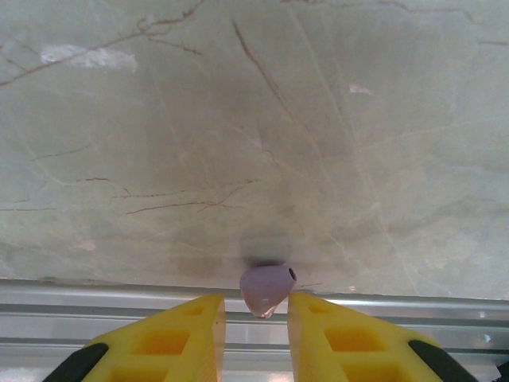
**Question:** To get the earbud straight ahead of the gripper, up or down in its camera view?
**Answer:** Up

